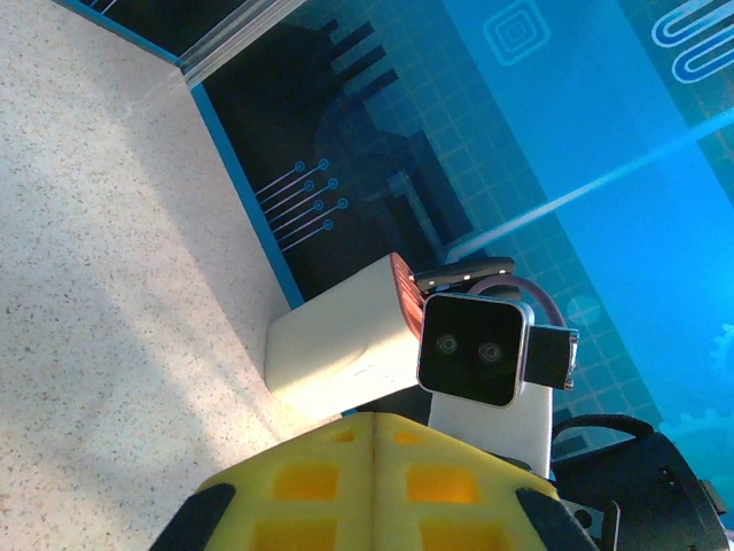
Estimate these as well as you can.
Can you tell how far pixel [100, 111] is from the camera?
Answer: approximately 51.1 centimetres
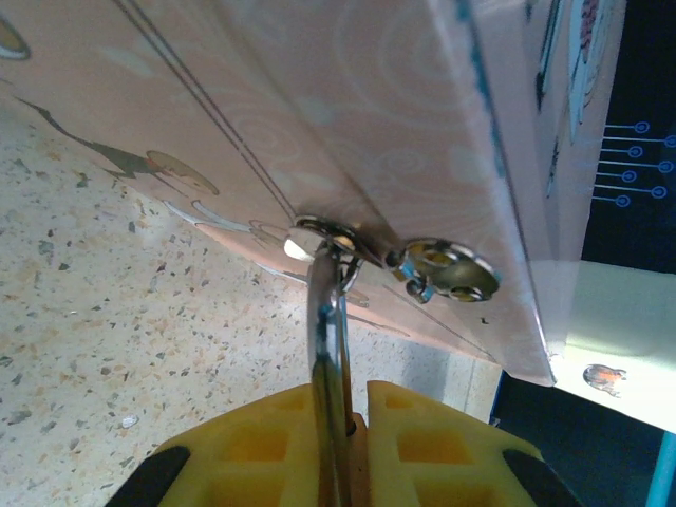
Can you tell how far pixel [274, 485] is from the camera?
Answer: approximately 5.6 centimetres
